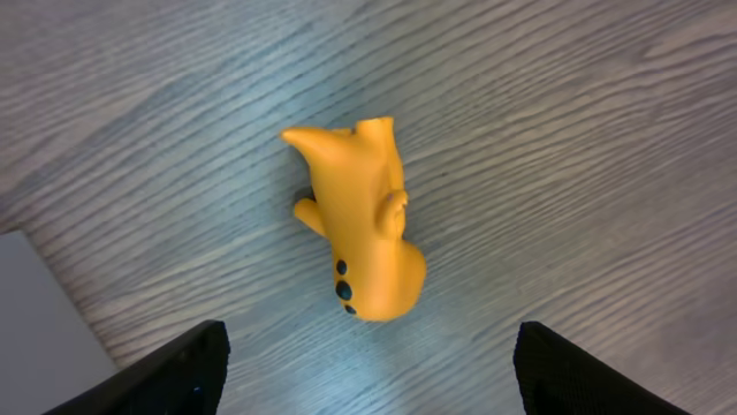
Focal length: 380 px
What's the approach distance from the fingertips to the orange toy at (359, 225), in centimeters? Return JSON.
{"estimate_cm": 13.4}
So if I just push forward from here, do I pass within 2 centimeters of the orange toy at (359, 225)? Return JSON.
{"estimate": false}
